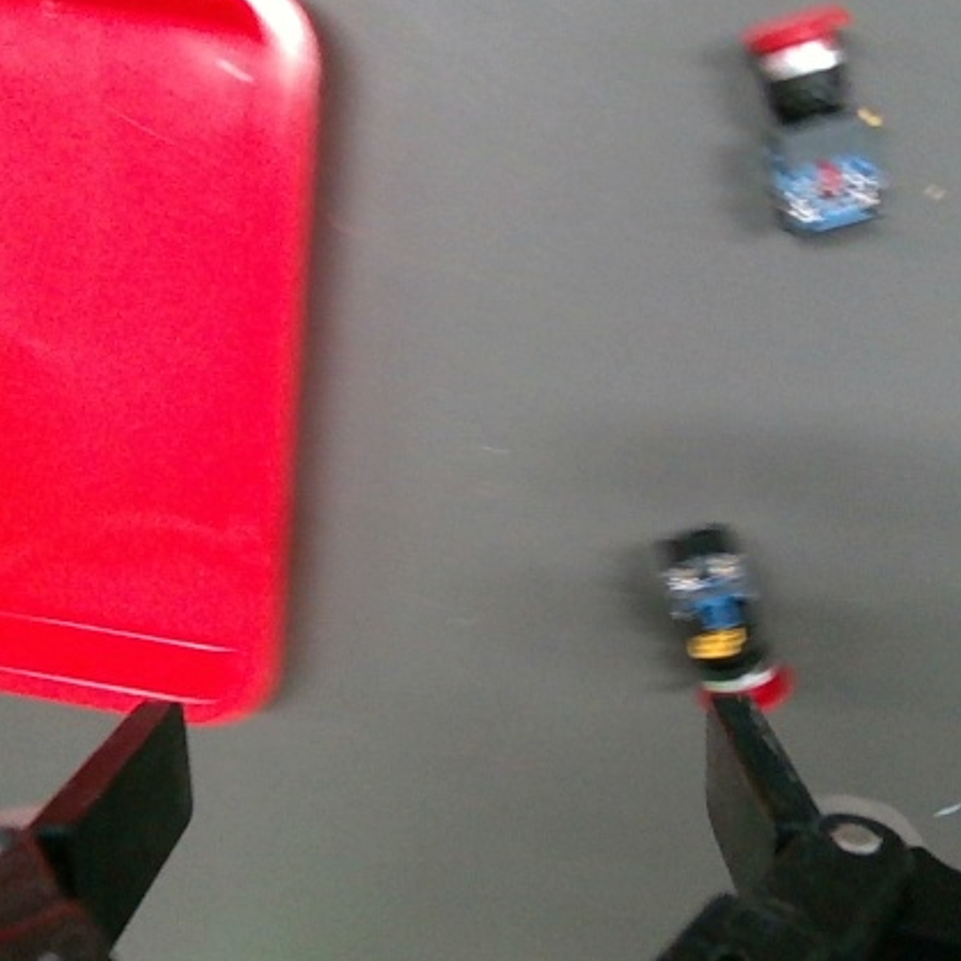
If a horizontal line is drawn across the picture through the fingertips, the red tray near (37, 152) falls above it.
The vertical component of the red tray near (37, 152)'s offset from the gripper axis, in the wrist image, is 15.8cm up.
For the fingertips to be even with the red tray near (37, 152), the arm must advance 23.1cm.
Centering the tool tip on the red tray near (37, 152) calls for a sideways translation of 19.2cm left.
